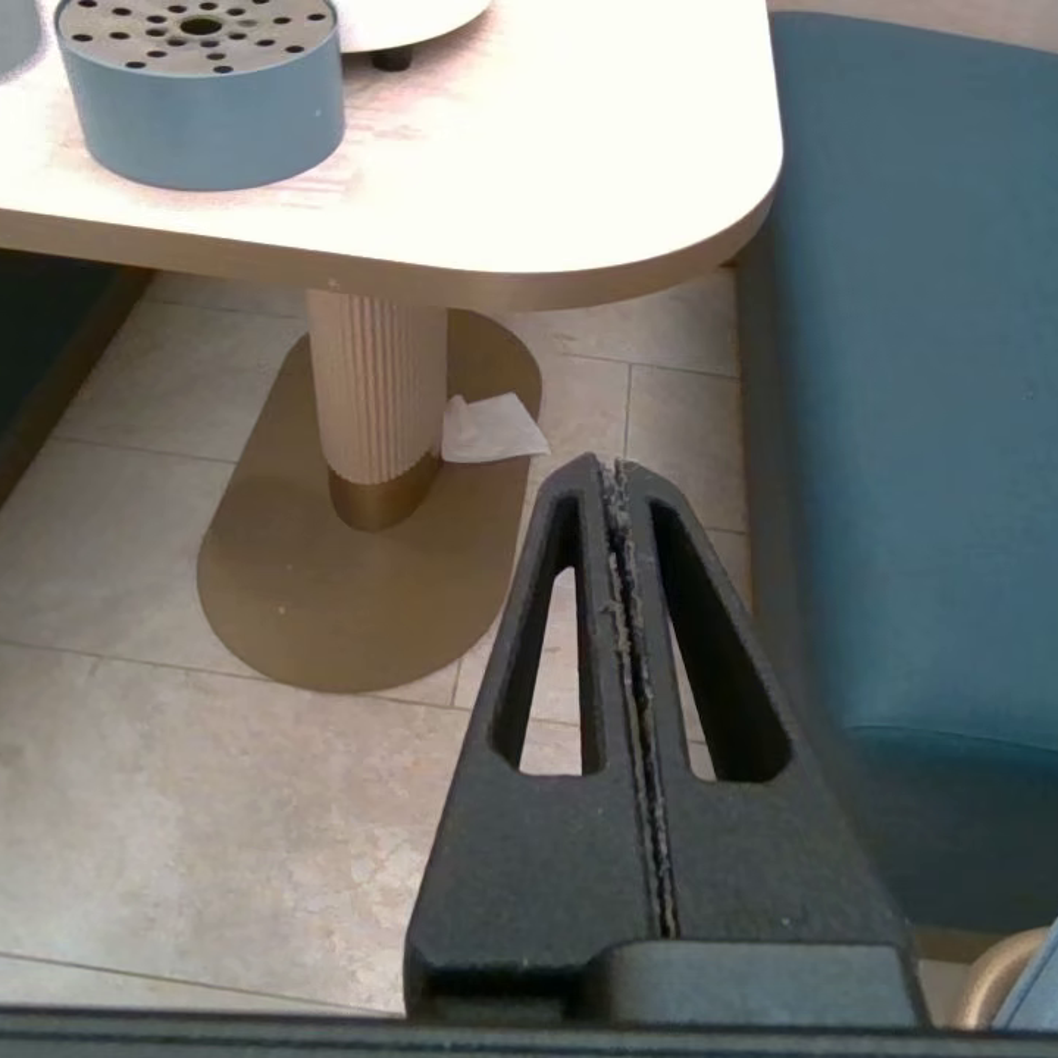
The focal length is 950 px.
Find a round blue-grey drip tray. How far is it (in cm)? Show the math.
Location: (204, 78)
Opposite edges: (74, 94), (340, 94)
Apparent size = 340 - 74 = 266 px
Real size: about 11.1 cm
Depth = focal length * real size / apparent size = 950 * 11.1 / 266 = 39.6 cm
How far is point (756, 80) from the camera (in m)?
0.509
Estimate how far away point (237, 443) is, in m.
1.325
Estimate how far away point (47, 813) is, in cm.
97.9
